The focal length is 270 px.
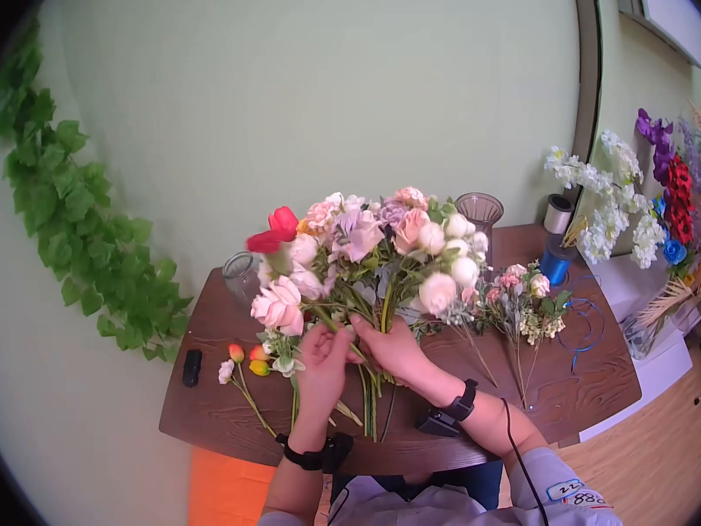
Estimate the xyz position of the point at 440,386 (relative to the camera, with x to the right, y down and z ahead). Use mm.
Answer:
(120, 168, 322)

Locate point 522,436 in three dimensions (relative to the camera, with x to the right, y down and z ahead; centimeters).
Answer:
(24.2, 25.4, 26.7)

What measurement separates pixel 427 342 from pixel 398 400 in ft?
0.487

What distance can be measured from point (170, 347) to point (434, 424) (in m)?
0.819

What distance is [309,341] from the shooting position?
1.159 ft

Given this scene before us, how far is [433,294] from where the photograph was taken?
223mm

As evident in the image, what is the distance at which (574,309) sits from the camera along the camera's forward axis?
18.06 inches

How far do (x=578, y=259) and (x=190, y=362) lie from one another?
3.569 ft

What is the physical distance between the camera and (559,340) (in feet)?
1.406

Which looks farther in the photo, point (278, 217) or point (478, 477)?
point (478, 477)

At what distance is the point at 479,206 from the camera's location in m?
0.503

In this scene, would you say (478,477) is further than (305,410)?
Yes

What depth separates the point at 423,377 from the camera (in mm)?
326

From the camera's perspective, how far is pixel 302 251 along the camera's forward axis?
11.00 inches

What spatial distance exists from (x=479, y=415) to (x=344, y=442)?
20.0cm

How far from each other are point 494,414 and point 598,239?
51.7 cm

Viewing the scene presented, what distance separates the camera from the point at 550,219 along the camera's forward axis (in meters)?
0.619

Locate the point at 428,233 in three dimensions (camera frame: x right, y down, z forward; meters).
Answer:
(0.073, -0.027, 0.244)

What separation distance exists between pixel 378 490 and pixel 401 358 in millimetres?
417

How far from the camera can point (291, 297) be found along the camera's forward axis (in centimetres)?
25.0
